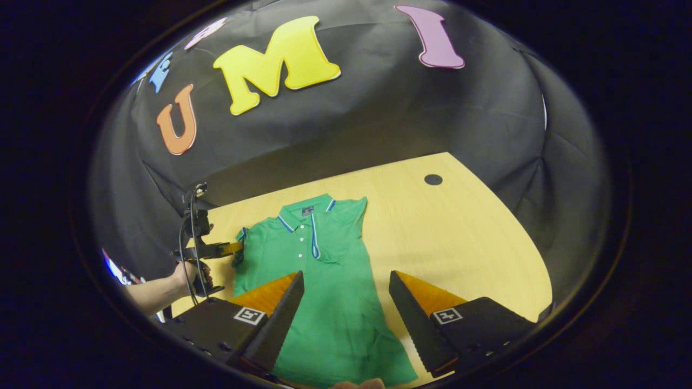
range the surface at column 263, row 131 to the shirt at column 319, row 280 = 47.7 centimeters
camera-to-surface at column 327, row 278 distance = 30.8 centimeters
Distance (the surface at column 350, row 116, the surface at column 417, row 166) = 29.2 centimeters
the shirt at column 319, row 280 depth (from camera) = 30.7 centimeters
